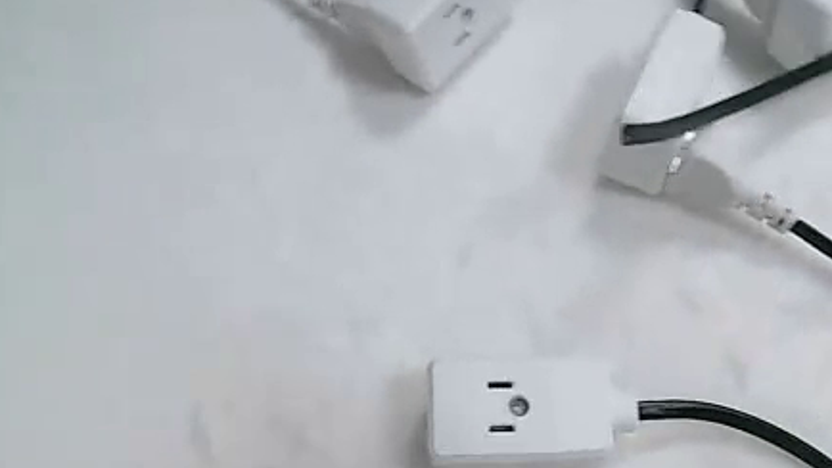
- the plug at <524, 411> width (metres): 0.026
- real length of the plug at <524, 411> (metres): 0.052
